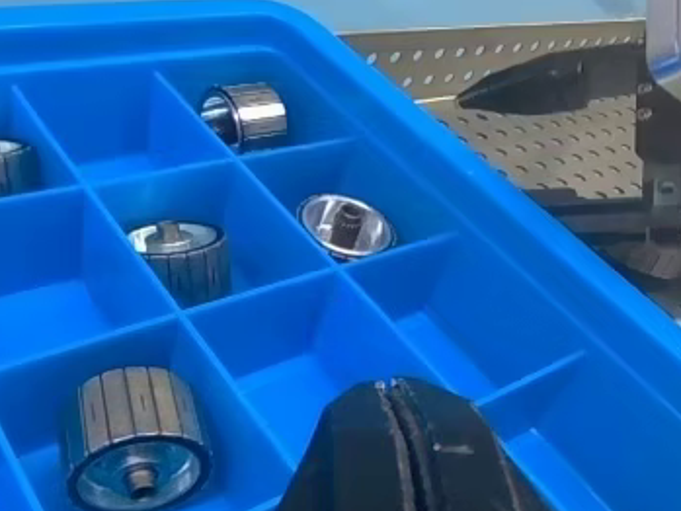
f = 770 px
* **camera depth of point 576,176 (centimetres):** 39.2
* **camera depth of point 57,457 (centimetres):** 18.3
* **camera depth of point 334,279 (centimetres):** 21.7
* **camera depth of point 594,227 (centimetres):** 29.0
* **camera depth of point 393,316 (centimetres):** 25.2
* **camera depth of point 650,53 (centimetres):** 22.3
